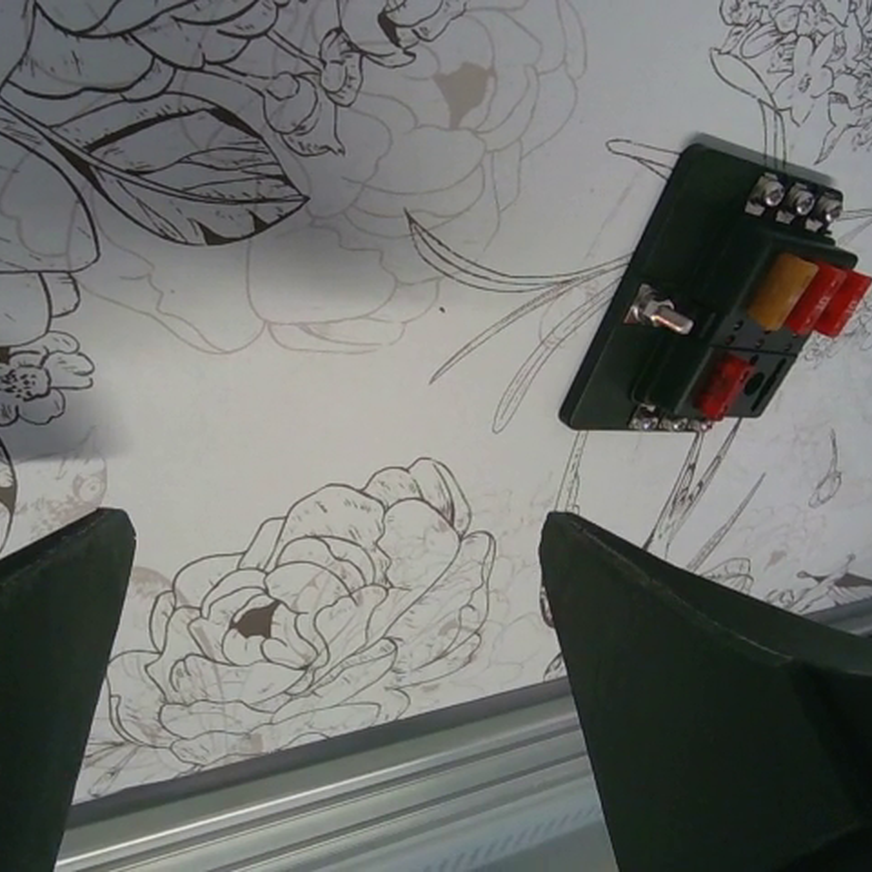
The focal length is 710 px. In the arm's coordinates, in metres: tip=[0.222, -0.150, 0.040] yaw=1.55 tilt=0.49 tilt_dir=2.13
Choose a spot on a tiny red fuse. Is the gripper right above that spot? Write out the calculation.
Tiny red fuse: pixel (825, 282)
Where the gripper would land: (253, 431)
Gap right in the image: about 0.155 m
Gap up in the image: about 0.024 m
Image right, in the arm's axes = (cos(yaw), sin(yaw)) = (cos(1.55), sin(1.55)) = (0.021, 1.000)
Image up, in the arm's axes = (-sin(yaw), cos(yaw)) = (-1.000, 0.021)
Move = gap right * image right + gap up * image up = 0.155 * (0.021, 1.000) + 0.024 * (-1.000, 0.021) = (-0.021, 0.156) m
New position = tip + move = (0.222, -0.150) + (-0.021, 0.156) = (0.201, 0.006) m
Length of the move = sqrt((-0.021)^2 + 0.156^2) = 0.157 m
Lined up (within 0.02 m)? 0.157 >= 0.02, so no
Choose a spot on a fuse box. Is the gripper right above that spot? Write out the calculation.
Fuse box: pixel (736, 273)
Where the gripper would land: (253, 431)
Gap right in the image: about 0.134 m
Gap up in the image: about 0.026 m
Image right, in the arm's axes = (cos(yaw), sin(yaw)) = (cos(1.55), sin(1.55)) = (0.021, 1.000)
Image up, in the arm's axes = (-sin(yaw), cos(yaw)) = (-1.000, 0.021)
Move = gap right * image right + gap up * image up = 0.134 * (0.021, 1.000) + 0.026 * (-1.000, 0.021) = (-0.023, 0.135) m
New position = tip + move = (0.222, -0.150) + (-0.023, 0.135) = (0.199, -0.015) m
Length of the move = sqrt((-0.023)^2 + 0.135^2) = 0.137 m
Lined up (within 0.02 m)? 0.137 >= 0.02, so no
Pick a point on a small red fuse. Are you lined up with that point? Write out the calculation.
Small red fuse: pixel (722, 391)
Where the gripper would land: (253, 431)
Gap right in the image: about 0.132 m
Gap up in the image: about -0.006 m (measured parallel to the ground, though from here the point appears above the landing spot)
Image right, in the arm's axes = (cos(yaw), sin(yaw)) = (cos(1.55), sin(1.55)) = (0.021, 1.000)
Image up, in the arm's axes = (-sin(yaw), cos(yaw)) = (-1.000, 0.021)
Move = gap right * image right + gap up * image up = 0.132 * (0.021, 1.000) + (-0.006) * (-1.000, 0.021) = (0.009, 0.132) m
New position = tip + move = (0.222, -0.150) + (0.009, 0.132) = (0.231, -0.018) m
Length of the move = sqrt(0.009^2 + 0.132^2) = 0.132 m
Lined up (within 0.02 m)? 0.132 >= 0.02, so no
